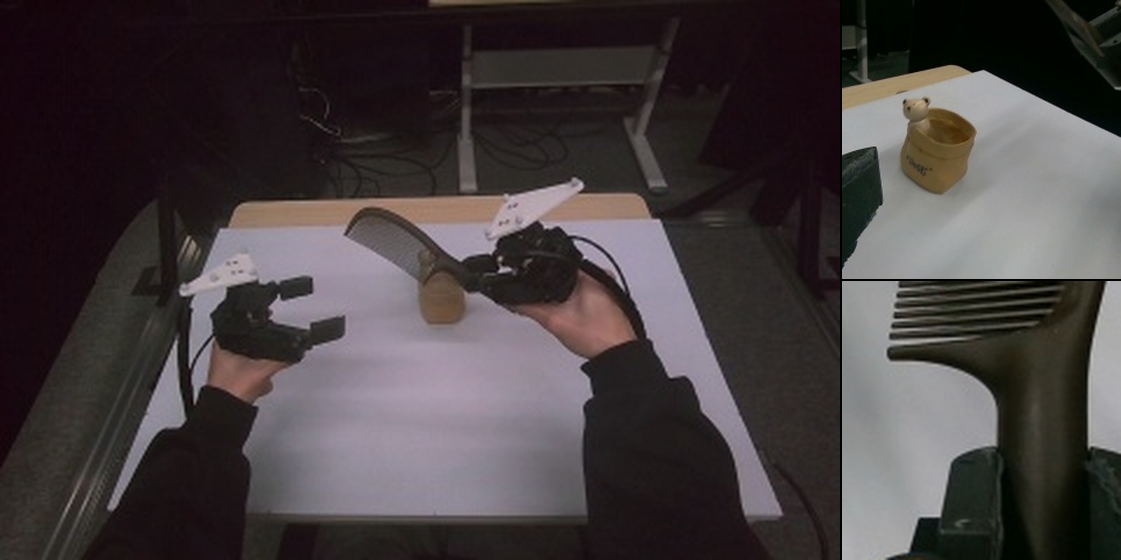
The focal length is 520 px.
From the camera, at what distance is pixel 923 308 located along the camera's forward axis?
0.10 metres

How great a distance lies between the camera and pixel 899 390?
384mm

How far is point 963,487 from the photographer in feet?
0.27

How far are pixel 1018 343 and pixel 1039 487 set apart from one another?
0.99 inches

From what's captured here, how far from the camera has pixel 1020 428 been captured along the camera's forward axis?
8.7cm

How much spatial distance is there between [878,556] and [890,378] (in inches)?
5.56

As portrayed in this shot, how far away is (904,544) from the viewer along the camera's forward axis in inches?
12.20

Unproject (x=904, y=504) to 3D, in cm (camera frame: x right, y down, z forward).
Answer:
(-4.9, 5.4, 32.7)

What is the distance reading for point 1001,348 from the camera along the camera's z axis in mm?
90

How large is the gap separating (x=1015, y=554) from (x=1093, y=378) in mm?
343

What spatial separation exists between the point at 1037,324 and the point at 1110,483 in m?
0.03

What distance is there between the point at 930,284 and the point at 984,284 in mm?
11

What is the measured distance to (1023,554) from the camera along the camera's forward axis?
0.277ft

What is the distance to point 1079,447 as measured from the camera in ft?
0.29

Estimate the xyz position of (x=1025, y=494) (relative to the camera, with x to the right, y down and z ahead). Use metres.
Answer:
(0.007, 0.013, 0.086)

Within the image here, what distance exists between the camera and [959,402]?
383 mm

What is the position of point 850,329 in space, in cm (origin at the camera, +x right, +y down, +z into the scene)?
(-10.5, -7.2, 41.8)
